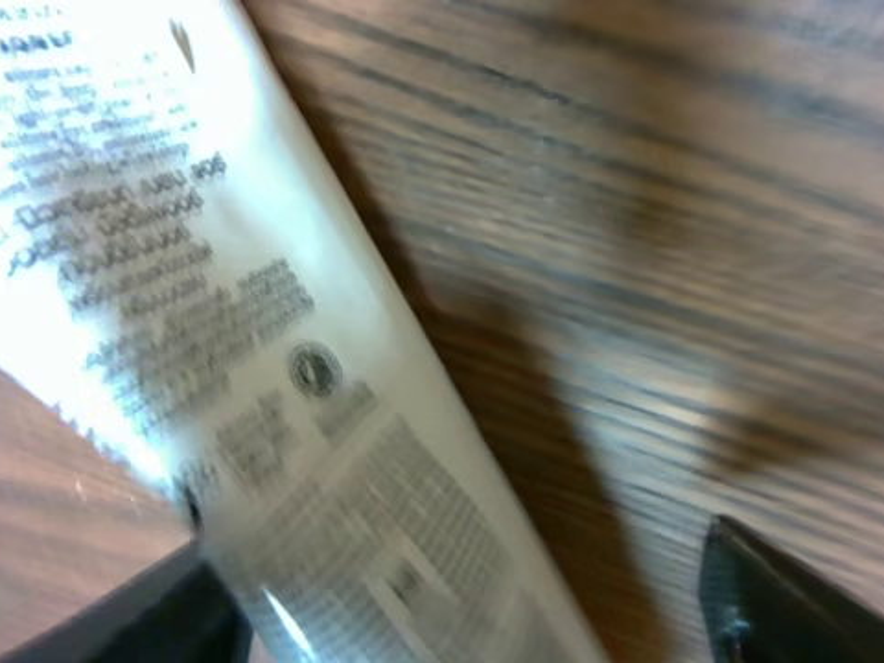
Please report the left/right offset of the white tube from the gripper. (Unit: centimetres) About 4.1 cm to the left.
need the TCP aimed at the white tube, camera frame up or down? Up, as the camera sees it.
